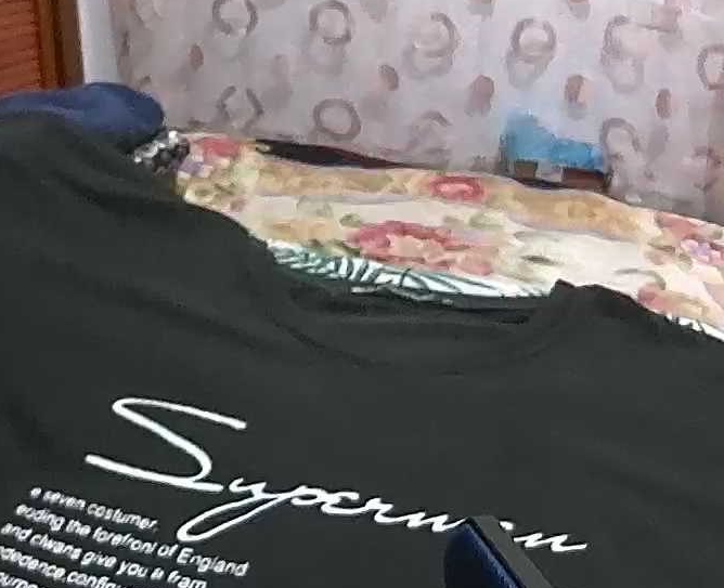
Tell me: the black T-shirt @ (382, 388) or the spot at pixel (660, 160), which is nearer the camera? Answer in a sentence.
The black T-shirt @ (382, 388) is nearer.

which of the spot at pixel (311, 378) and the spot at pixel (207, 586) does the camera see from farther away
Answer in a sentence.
The spot at pixel (311, 378) is further.

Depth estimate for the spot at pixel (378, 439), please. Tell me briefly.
Estimated at 28.5 centimeters.

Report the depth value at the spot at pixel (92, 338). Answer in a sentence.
It's 29.9 centimeters away.

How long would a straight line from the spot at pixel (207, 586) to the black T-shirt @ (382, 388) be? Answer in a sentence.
The distance is about 13.7 centimeters.

